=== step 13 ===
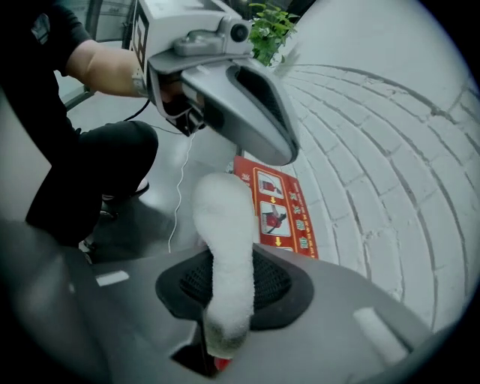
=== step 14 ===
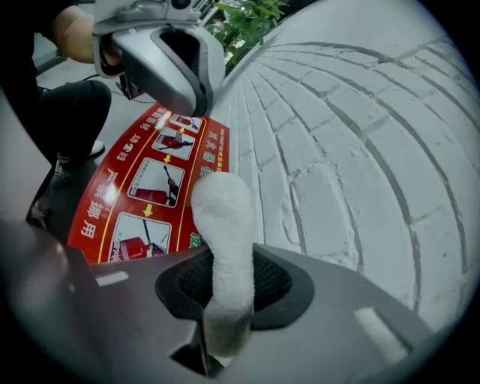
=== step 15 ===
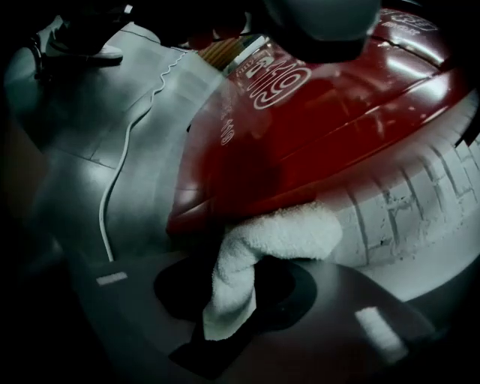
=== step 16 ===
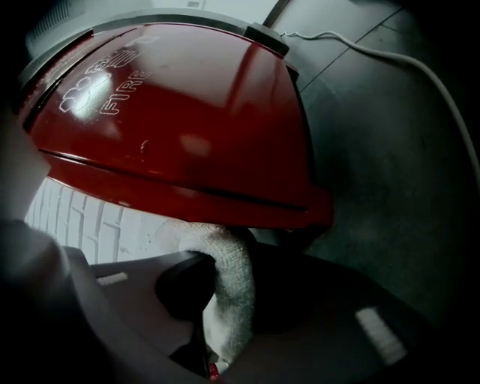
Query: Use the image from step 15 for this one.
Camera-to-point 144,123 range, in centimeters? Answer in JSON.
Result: {"estimate_cm": 20.4}
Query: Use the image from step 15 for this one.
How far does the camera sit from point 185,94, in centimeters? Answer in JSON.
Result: {"estimate_cm": 33.7}
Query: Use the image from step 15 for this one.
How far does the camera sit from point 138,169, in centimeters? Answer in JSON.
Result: {"estimate_cm": 17.9}
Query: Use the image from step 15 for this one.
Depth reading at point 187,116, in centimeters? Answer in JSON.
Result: {"estimate_cm": 31.5}
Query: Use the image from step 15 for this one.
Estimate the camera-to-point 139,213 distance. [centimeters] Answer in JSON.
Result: {"estimate_cm": 15.9}
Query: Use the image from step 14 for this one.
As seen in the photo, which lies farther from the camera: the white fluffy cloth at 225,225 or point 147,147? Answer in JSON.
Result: {"estimate": "point 147,147"}
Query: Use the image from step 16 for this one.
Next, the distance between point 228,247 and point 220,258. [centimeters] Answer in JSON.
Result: {"estimate_cm": 1.0}
